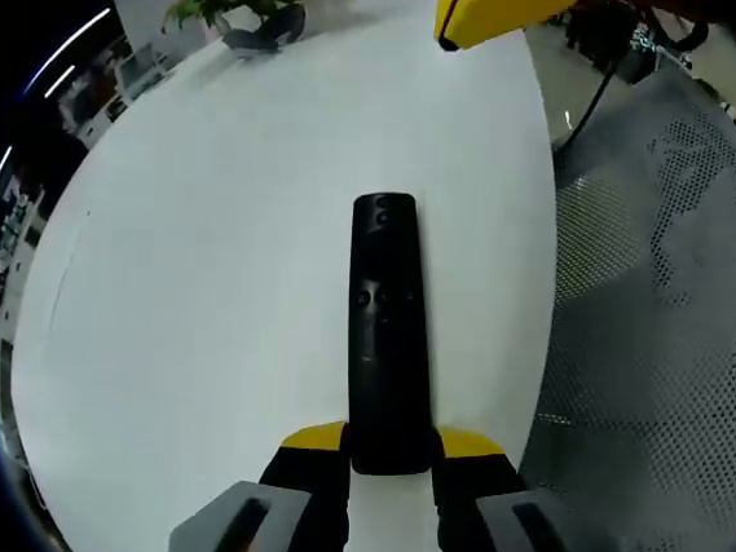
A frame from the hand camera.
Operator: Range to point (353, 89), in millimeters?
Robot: 240 millimeters.
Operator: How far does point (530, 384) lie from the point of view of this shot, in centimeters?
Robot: 11.5 centimeters.
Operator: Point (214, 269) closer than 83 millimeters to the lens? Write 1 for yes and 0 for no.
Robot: 0
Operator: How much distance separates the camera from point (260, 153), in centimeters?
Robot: 21.1 centimeters.
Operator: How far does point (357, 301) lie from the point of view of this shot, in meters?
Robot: 0.124 meters.
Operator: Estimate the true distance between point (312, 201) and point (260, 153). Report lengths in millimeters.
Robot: 88 millimeters.
